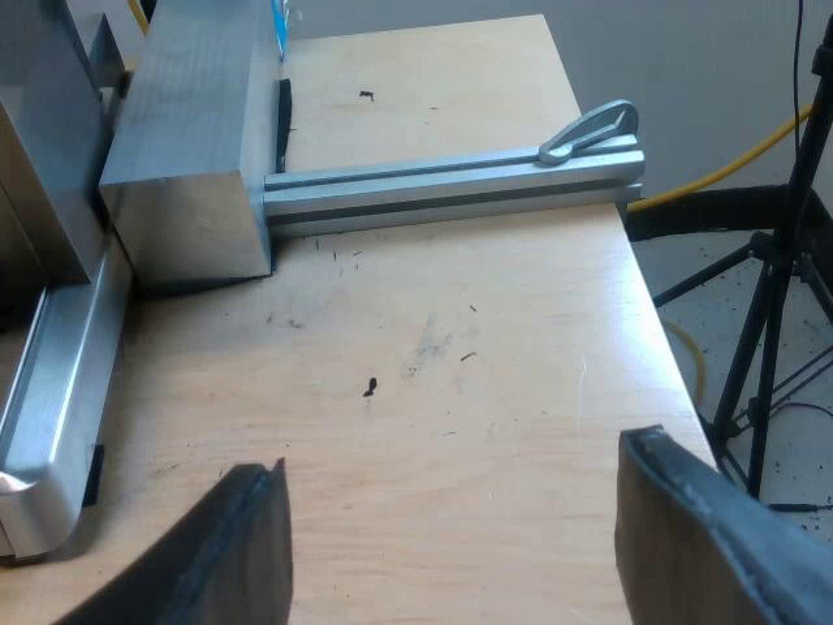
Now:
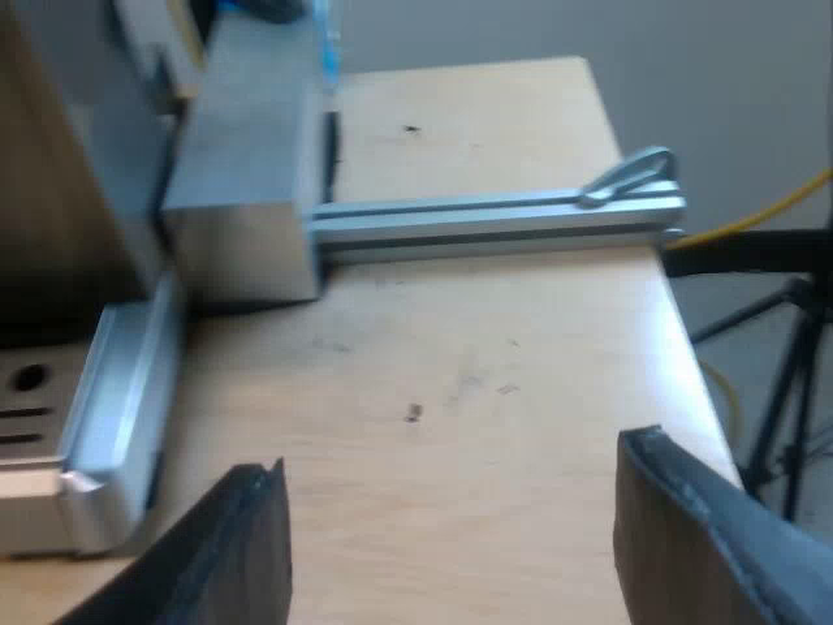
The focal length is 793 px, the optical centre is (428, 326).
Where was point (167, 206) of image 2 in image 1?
[103, 182]
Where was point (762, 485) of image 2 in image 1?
[729, 439]
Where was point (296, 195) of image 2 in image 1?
[244, 166]
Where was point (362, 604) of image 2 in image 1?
[326, 589]
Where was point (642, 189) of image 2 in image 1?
[602, 144]
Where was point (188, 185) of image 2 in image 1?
[125, 159]
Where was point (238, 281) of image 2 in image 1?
[184, 259]
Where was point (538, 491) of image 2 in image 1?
[504, 462]
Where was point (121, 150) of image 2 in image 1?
[47, 123]
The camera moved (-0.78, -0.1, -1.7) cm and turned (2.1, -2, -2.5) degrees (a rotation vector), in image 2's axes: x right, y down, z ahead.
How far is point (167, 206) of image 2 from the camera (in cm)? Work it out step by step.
Match in image 1: (103, 182)
Lens distortion: small
Without the rotation = (103, 182) rotated by (-2.1, 2, 2.5) degrees = (143, 200)
Shift in x = 143 - 167 = -24 px
Pixels from centre = 143 - 428 = -285 px
Depth = (focal length * move right - pixels from centre * move ahead) / shift = (793 * (-0.78) - (-285) * (-1.7)) / (-24) = (-618.54 - 484.5) / (-24) = -1103.04 / (-24) = 46.0 cm
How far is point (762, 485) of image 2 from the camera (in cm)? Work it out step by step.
Match in image 1: (729, 439)
Lens distortion: small
Without the rotation = (729, 439) rotated by (-2.1, 2, 2.5) degrees = (757, 485)
Shift in x = 757 - 762 = -5 px, too small to triangulate
Depth by eye ≈ 117.8 cm
